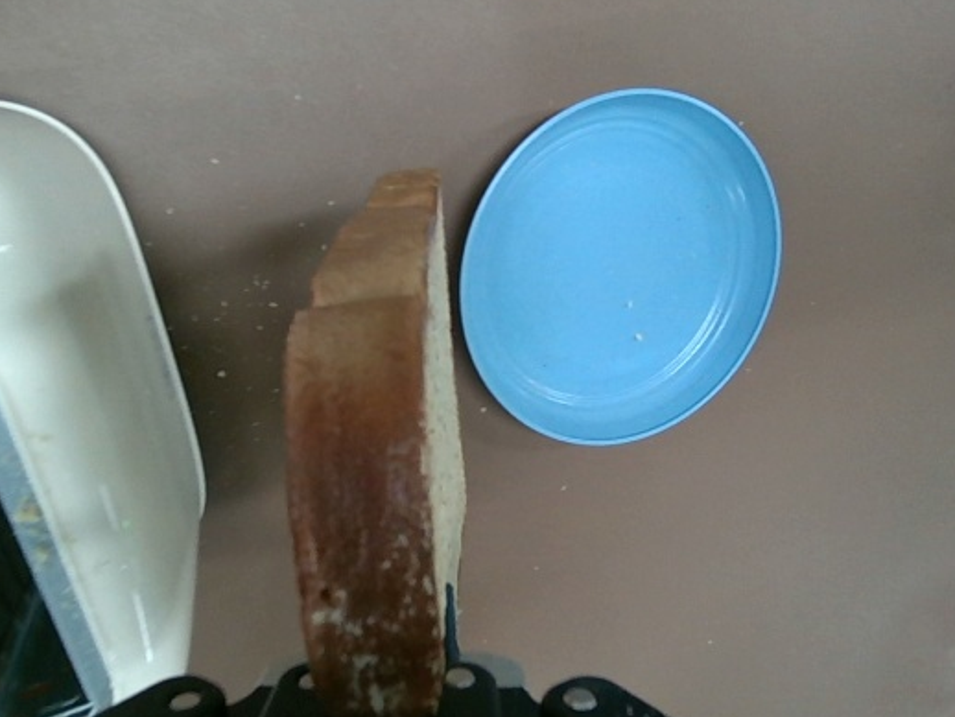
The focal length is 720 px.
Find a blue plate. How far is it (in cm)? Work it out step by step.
Position in the image: (624, 247)
Endpoints: (538, 430), (701, 104)
Size in the image = √((701 − 538)² + (430 − 104)²) = 364 px
Physical size ≈ 19.7 cm
Distance = focal length × physical size / size in the image = 720 × 19.7 / 364 = 39.0 cm
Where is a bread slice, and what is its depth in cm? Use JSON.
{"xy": [375, 456], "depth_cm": 9.6}
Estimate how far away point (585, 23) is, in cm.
36.8
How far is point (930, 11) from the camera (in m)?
0.427
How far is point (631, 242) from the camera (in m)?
0.410
